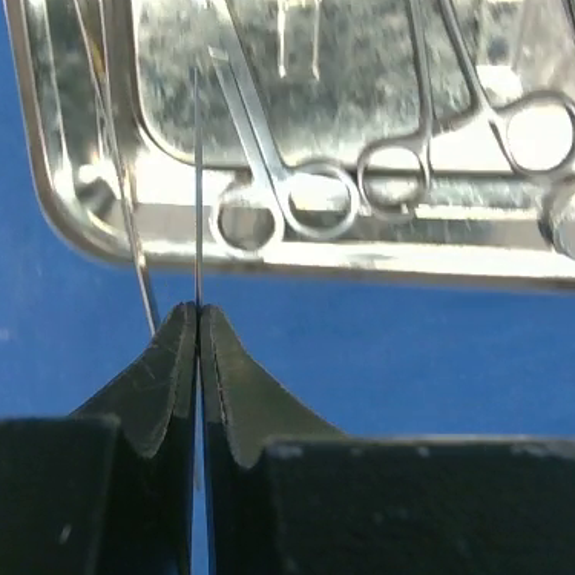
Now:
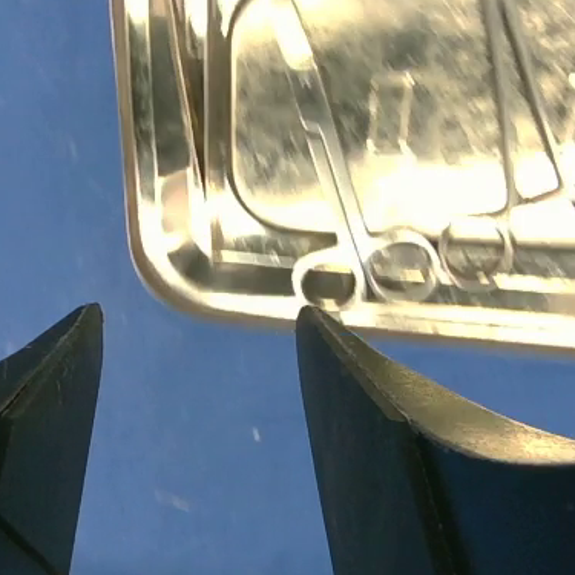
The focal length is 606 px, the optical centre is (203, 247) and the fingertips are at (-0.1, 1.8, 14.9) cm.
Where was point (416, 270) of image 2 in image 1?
[336, 203]
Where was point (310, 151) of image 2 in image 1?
[218, 78]
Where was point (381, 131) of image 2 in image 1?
[290, 53]
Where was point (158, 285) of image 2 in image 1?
[71, 233]
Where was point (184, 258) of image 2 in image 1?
[96, 202]
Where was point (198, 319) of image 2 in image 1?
[116, 267]
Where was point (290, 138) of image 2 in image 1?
[197, 65]
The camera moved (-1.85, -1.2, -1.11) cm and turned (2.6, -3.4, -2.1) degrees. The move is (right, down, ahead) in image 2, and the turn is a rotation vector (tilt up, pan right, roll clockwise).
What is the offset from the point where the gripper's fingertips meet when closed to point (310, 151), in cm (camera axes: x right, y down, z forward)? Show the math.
Same point in image 1: (218, 78)
Lens distortion: small
Without the rotation = (218, 78) rotated by (-2.6, 3.4, 2.1) degrees = (259, 108)
Parallax in x = 259 − 310 = -51 px
Pixels from centre = 259 − 203 = 56 px
Depth = (focal length × move right − pixels from centre × move ahead) ÷ parallax = (606 × (-1.85) − 56 × (-1.11)) ÷ (-51) = (-1121.1 − (-62.16)) ÷ (-51) = -1058.94 ÷ (-51) = 20.8 cm
Right of the camera = (x − centre x) × depth ÷ focal length = (310 − 203) × 20.8 ÷ 606 = 3.7 cm
Down from the camera = (y − centre y) × depth ÷ focal length = (151 − 247) × 20.8 ÷ 606 = -3.3 cm
Offset = (right, down, depth) − fingertips = (3.7, -3.3, 20.8) − (-0.1, 1.8, 14.9) = (3.8, -5.1, 5.9) cm
Between the fingers? no
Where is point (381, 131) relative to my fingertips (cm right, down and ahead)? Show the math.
Same point in image 1: (290, 53)
Lens distortion: small
Without the rotation = (290, 53) rotated by (-2.6, 3.4, 2.1) degrees = (332, 85)
Parallax in x = 332 − 381 = -49 px
Pixels from centre = 332 − 203 = 129 px
Depth = (focal length × move right − pixels from centre × move ahead) ÷ parallax = (606 × (-1.85) − 129 × (-1.11)) ÷ (-49) = (-1121.1 − (-143.19)) ÷ (-49) = -977.91 ÷ (-49) = 20.0 cm
Right of the camera = (x − centre x) × depth ÷ focal length = (381 − 203) × 20.0 ÷ 606 = 5.9 cm
Down from the camera = (y − centre y) × depth ÷ focal length = (131 − 247) × 20.0 ÷ 606 = -3.8 cm
Offset = (right, down, depth) − fingertips = (5.9, -3.8, 20.0) − (-0.1, 1.8, 14.9) = (6.0, -5.6, 5.1) cm
Between the fingers? no
